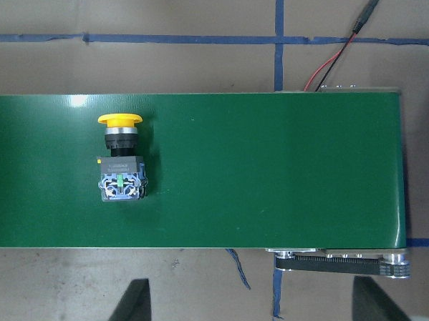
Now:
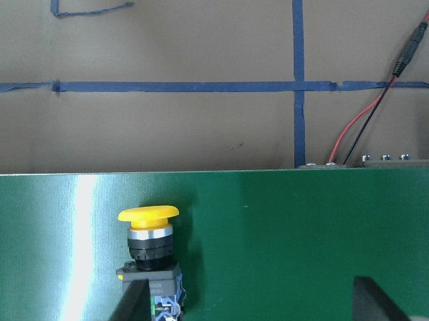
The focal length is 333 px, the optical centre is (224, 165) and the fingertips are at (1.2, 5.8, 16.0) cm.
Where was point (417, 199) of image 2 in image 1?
[362, 116]
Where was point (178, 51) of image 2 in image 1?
[184, 12]
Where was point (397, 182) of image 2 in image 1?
[346, 103]
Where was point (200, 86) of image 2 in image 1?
[201, 39]
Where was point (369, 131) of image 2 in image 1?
[333, 76]
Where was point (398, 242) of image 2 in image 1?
[342, 147]
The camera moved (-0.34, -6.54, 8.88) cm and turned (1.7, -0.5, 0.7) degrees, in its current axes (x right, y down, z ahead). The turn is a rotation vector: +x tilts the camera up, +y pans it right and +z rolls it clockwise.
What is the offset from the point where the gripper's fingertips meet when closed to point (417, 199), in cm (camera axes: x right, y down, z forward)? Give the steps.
Same point in image 1: (362, 116)
Lens distortion: small
With the camera's turn undone = (362, 116) rotated by (-1.7, 0.5, -0.7) degrees = (364, 124)
Disparity in y = 124 - 199 = -75 px
Pixels from centre = 124 - 165 = -41 px
Depth = (focal length * move down - pixels from centre * move ahead) / disparity = (333 * (-6.54) - (-41) * 8.88) / (-75) = (-2177.82 - (-364.08)) / (-75) = -1813.74 / (-75) = 24.2 cm
Right of the camera = (x - centre x) * depth / focal length = (417 - 224) * 24.2 / 333 = 14.0 cm
Down from the camera = (y - centre y) * depth / focal length = (199 - 165) * 24.2 / 333 = 2.5 cm
Offset = (right, down, depth) - fingertips = (14.0, 2.5, 24.2) - (1.2, 5.8, 16.0) = (12.8, -3.3, 8.2) cm
If I closed now, would that point be between the fingertips? no
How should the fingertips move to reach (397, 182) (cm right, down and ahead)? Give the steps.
Same point in image 1: (346, 103)
Lens distortion: small
With the camera's turn undone = (346, 103) rotated by (-1.7, 0.5, -0.7) degrees = (348, 111)
Disparity in y = 111 - 182 = -71 px
Pixels from centre = 111 - 165 = -54 px
Depth = (focal length * move down - pixels from centre * move ahead) / disparity = (333 * (-6.54) - (-54) * 8.88) / (-71) = (-2177.82 - (-479.52)) / (-71) = -1698.3 / (-71) = 23.9 cm
Right of the camera = (x - centre x) * depth / focal length = (397 - 224) * 23.9 / 333 = 12.4 cm
Down from the camera = (y - centre y) * depth / focal length = (182 - 165) * 23.9 / 333 = 1.2 cm
Offset = (right, down, depth) - fingertips = (12.4, 1.2, 23.9) - (1.2, 5.8, 16.0) = (11.2, -4.6, 7.9) cm
If I closed now, would that point be between the fingertips? no
